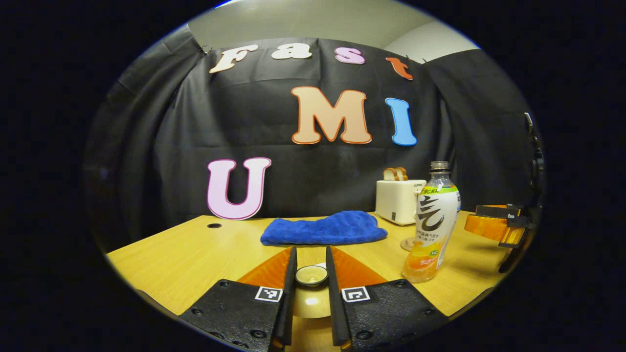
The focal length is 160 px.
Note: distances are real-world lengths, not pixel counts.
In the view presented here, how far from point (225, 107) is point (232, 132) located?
0.165 meters

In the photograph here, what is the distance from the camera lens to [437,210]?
0.447 ft

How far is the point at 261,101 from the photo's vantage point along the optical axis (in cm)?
61.8

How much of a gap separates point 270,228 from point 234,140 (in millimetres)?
458

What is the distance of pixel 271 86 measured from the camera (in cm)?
62.3

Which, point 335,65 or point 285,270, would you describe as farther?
point 335,65

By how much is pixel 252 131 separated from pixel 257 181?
247 millimetres

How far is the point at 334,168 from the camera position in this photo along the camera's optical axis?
0.669 metres

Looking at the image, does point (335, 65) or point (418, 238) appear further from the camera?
point (335, 65)

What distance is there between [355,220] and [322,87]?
696 millimetres

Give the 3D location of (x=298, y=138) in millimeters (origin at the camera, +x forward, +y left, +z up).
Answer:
(641, 57, 193)

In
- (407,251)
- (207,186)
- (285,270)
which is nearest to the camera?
(285,270)

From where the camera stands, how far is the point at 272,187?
642 millimetres

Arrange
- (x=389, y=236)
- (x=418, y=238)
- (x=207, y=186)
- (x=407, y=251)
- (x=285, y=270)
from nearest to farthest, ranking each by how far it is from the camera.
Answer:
1. (x=285, y=270)
2. (x=418, y=238)
3. (x=407, y=251)
4. (x=389, y=236)
5. (x=207, y=186)

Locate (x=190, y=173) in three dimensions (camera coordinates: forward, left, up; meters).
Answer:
(0.563, 0.557, 0.026)

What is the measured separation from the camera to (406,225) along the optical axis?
41.9cm

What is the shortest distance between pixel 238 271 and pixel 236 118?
0.672 meters

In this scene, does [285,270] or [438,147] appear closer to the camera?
[285,270]

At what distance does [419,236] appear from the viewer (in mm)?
153

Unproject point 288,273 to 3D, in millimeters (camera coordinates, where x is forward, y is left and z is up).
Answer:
(94, 17, -79)

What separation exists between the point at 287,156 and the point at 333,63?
687 millimetres

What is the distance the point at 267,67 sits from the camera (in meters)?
0.617

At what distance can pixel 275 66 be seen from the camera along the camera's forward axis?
62.4 centimetres
